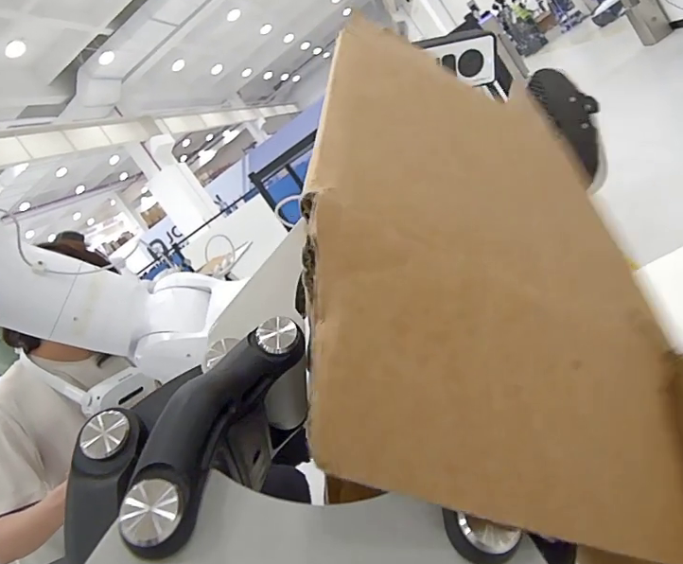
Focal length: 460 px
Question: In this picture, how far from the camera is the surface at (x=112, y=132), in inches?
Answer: It's roughly 200.2 in from the lens.

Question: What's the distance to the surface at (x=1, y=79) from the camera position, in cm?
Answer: I'd estimate 402.6 cm.

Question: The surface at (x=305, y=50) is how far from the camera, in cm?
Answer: 519.2 cm, roughly.

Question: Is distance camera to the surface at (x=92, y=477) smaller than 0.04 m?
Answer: No

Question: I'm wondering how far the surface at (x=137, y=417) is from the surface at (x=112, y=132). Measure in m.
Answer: Straight line: 5.964 m.

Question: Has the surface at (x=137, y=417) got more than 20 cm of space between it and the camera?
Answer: No

